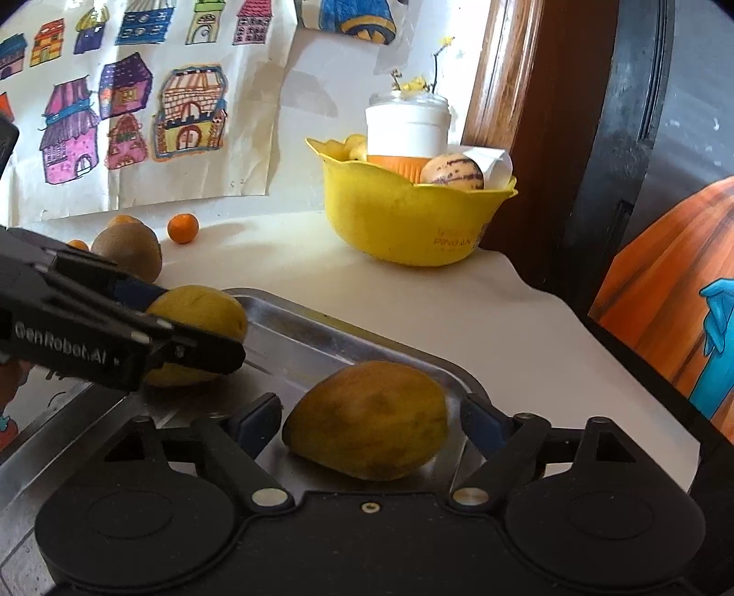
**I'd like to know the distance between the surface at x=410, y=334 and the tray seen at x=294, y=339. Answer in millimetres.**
approx 85 millimetres

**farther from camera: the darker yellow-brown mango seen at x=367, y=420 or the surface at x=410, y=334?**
the surface at x=410, y=334

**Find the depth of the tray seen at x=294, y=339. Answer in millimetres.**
The tray seen at x=294, y=339 sits about 225 millimetres away.

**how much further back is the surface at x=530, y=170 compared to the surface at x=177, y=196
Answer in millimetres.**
About 65 millimetres further away.

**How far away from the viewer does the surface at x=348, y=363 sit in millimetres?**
I'd estimate 213 millimetres.

